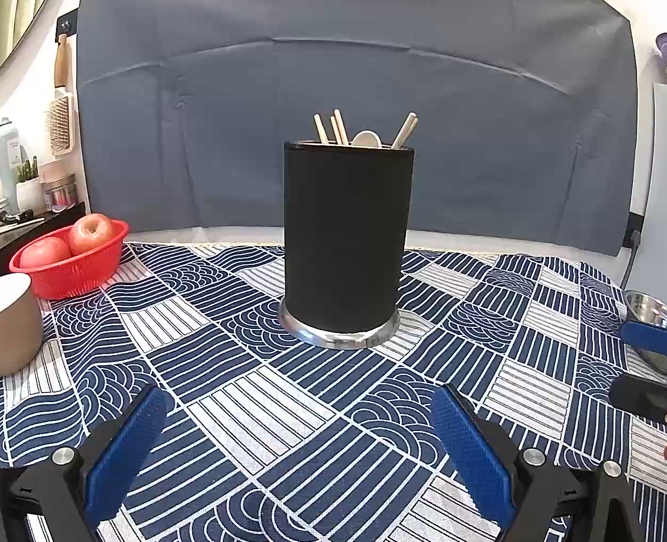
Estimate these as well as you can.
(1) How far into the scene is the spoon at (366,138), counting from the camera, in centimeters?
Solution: 29 centimeters
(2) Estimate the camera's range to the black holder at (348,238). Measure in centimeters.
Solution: 24 centimeters
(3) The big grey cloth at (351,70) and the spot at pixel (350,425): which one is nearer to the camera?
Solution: the spot at pixel (350,425)
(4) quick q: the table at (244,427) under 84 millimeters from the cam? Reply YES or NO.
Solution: NO
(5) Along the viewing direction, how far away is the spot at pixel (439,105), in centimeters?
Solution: 46 centimeters
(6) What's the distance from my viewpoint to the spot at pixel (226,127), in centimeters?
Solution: 46 centimeters
